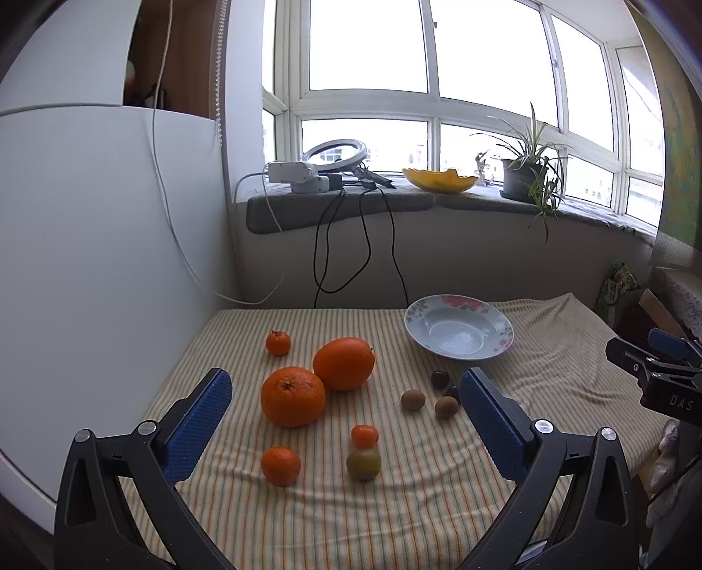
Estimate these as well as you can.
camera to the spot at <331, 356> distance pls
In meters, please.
I'd estimate 0.312 m.
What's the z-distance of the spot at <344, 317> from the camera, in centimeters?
Around 47.5 cm.
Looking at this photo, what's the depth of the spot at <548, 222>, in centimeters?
56.4 cm or so.
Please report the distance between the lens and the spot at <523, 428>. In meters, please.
0.060 m from the camera.
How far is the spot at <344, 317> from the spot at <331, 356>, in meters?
About 0.166 m.
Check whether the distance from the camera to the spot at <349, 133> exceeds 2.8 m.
Nope
